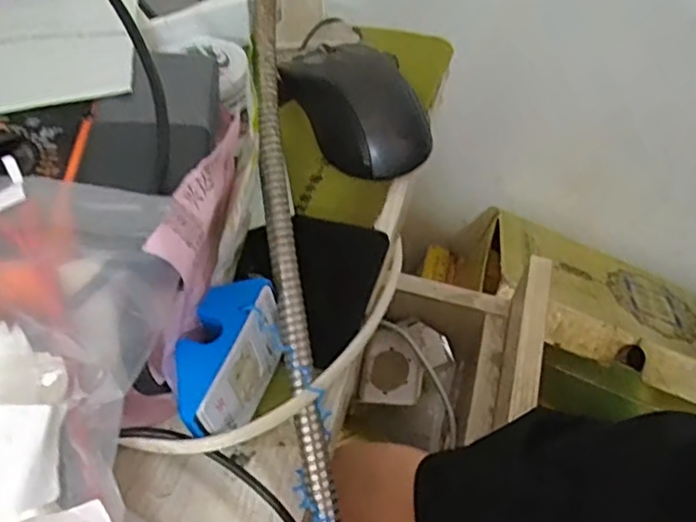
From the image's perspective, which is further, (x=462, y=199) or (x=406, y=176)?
(x=462, y=199)

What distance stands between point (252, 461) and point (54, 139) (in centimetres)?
17.3

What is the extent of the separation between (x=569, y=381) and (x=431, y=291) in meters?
0.29

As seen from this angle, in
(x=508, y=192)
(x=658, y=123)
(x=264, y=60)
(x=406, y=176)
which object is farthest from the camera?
(x=508, y=192)

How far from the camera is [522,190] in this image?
2.443 ft

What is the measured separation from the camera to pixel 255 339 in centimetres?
25.0

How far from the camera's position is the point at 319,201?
34.5 cm

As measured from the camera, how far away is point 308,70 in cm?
37.1

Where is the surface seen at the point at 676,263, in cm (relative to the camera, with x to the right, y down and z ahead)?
(37.1, 0.2, 73.7)

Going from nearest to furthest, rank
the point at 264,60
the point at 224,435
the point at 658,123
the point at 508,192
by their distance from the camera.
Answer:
the point at 224,435
the point at 264,60
the point at 658,123
the point at 508,192

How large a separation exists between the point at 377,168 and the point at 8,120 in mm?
181

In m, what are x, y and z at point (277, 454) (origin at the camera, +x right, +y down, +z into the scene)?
(-0.028, 0.076, 0.258)

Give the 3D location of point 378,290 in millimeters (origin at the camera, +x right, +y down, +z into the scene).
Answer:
(14, 14, 306)

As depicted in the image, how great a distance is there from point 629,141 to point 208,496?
1.762 ft

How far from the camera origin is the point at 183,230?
217mm

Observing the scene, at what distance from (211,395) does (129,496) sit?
0.183ft

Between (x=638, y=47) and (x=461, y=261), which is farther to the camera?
(x=461, y=261)

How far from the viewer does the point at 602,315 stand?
0.64 metres

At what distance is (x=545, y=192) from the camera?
0.73 m

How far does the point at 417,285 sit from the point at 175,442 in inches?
11.53

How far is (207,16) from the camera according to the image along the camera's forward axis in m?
0.41

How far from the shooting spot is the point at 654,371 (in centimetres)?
62.7

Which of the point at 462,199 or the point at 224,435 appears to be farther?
the point at 462,199
